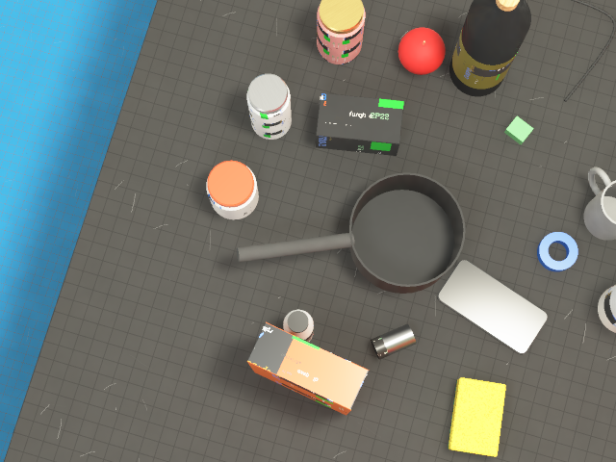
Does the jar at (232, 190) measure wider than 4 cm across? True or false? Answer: true
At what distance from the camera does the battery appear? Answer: around 178 cm
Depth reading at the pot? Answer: around 184 cm
